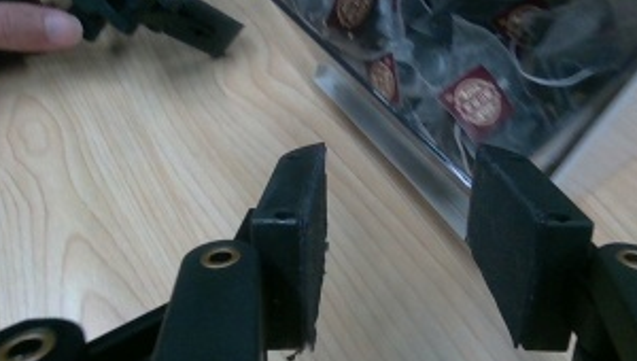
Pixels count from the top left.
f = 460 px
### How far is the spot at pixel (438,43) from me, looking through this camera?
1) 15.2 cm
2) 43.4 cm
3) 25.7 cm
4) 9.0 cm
1

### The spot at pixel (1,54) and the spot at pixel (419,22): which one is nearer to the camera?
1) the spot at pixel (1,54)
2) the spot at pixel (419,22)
2

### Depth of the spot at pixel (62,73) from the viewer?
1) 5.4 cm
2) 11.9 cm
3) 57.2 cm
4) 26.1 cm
4

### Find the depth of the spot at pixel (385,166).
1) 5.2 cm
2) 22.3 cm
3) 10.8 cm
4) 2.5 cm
2

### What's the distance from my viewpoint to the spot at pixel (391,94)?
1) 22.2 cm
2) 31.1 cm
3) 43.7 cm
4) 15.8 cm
4

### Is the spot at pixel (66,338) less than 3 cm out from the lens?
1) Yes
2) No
2

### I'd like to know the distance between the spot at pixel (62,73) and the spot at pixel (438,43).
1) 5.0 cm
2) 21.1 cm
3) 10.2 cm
2

